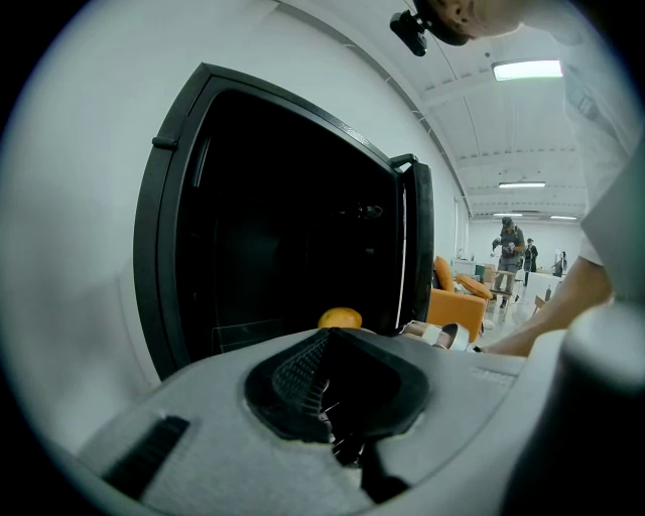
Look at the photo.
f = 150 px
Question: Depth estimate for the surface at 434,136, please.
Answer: ~65.9 inches

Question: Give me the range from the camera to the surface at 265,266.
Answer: ~17.2 inches

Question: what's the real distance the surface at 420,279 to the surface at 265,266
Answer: ~15.8 inches

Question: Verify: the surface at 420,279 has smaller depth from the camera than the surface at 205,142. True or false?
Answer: false

